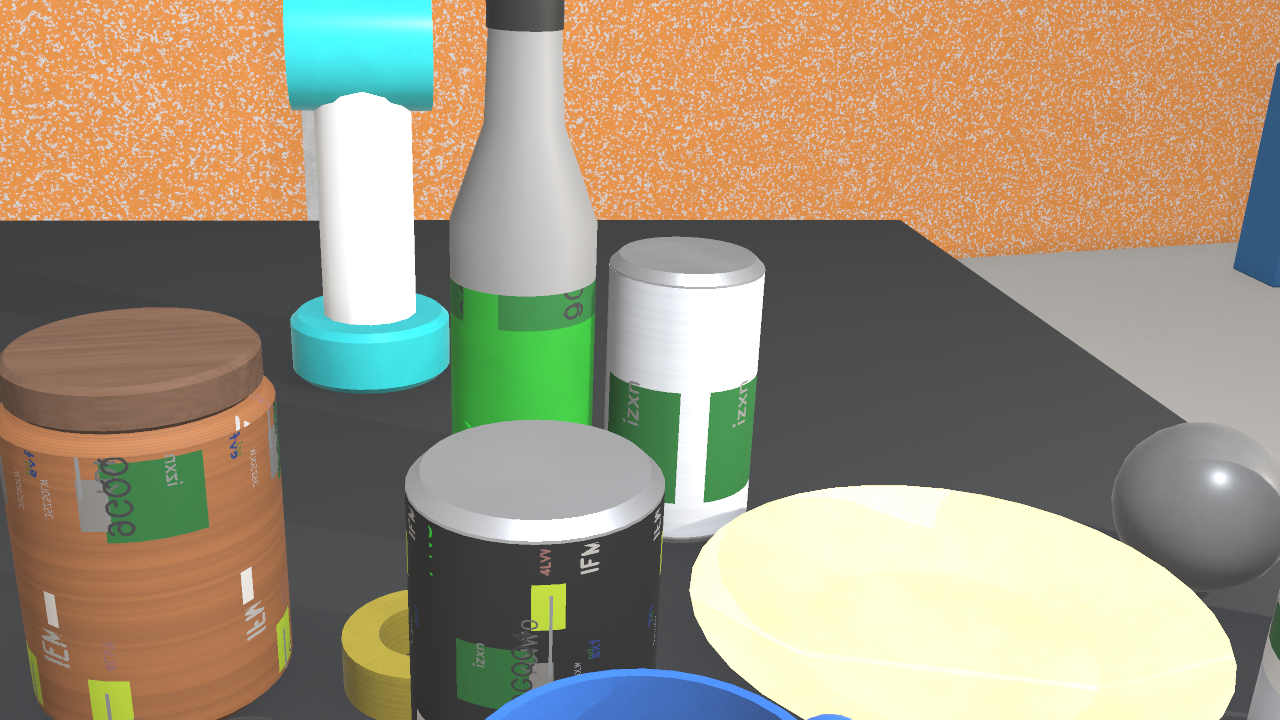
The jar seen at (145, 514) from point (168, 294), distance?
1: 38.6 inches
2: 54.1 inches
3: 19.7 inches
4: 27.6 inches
3: 19.7 inches
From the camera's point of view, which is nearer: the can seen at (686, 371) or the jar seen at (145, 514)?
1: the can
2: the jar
2: the jar
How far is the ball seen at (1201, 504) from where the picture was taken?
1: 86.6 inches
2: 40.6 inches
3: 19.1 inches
3: 19.1 inches
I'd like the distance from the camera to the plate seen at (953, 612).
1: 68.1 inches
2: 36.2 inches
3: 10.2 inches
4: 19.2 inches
4: 19.2 inches
